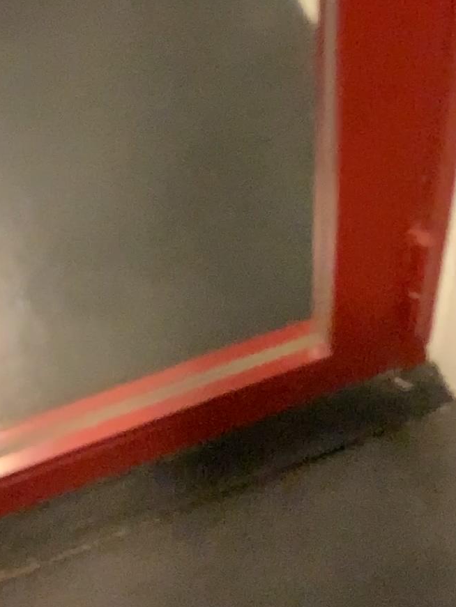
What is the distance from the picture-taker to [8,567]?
4.25 ft

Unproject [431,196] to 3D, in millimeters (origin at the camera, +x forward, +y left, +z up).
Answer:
(1107, -202, 105)

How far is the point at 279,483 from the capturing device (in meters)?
1.33

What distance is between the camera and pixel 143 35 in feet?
5.75

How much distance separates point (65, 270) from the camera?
4.96 ft

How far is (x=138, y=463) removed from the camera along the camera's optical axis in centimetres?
134

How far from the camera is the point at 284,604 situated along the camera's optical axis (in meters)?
1.25

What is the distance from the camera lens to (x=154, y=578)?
128 cm

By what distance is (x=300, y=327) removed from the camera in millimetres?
1323

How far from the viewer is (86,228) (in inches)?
61.0
